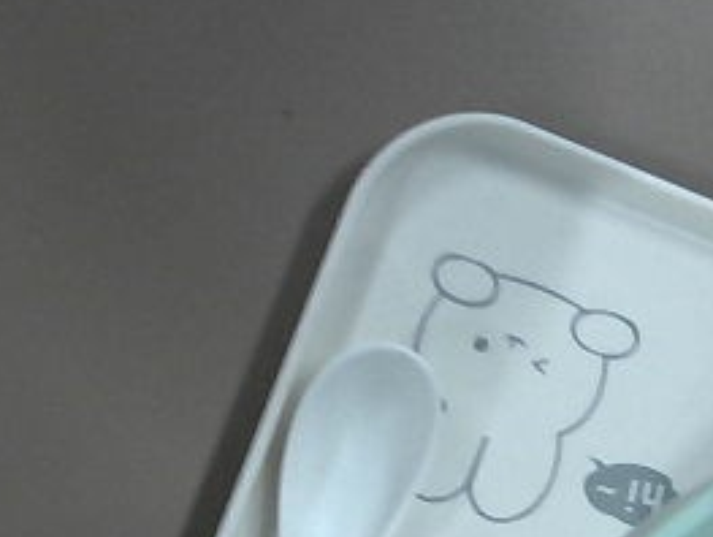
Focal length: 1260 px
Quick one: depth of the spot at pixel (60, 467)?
28.2 cm

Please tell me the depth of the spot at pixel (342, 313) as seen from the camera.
29.4 cm

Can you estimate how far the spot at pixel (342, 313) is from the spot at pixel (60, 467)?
7.3 cm

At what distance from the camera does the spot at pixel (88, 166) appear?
28.3 cm

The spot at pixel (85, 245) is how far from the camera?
28.3 cm

